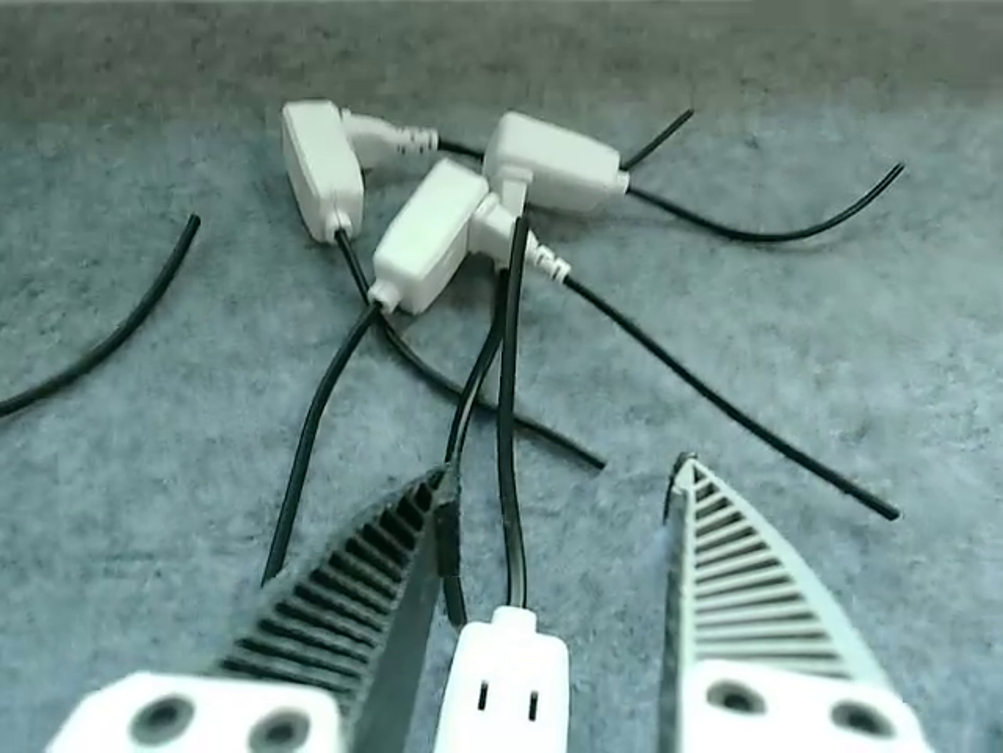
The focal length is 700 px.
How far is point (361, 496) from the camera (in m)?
0.216
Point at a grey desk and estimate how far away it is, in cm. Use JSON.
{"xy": [879, 316], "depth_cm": 28.0}
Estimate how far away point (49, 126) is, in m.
0.302
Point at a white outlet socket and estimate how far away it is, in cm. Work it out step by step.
Location: (505, 700)
Edge pixels: (448, 679), (568, 679)
Span in the image = 568 - 448 = 120 px
Real span ≈ 2.9 cm
Depth = focal length * real span / span in the image = 700 * 2.9 / 120 = 16.9 cm
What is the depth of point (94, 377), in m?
0.232
